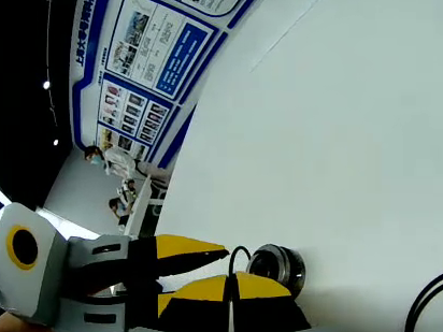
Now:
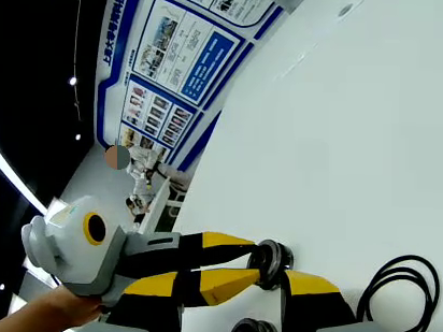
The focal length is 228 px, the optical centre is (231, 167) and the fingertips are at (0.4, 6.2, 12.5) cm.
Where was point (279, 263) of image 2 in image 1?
[289, 272]
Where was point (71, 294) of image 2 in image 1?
[23, 323]
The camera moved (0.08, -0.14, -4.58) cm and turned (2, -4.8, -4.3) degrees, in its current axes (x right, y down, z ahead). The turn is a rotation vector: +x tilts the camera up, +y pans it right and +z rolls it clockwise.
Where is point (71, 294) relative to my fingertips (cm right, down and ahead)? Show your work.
Match in image 1: (23, 323)
Lens distortion: too large to triangulate
Estimated depth: about 15.2 cm
Right of the camera: about -15.3 cm
Down from the camera: about 12.2 cm
From the fingertips = (right, down, depth) - fingertips = (-15.3, 12.2, 15.2) - (0.4, 6.2, 12.5) = (-15.7, 6.0, 2.7) cm
If I closed now, would that point be between the fingertips? no
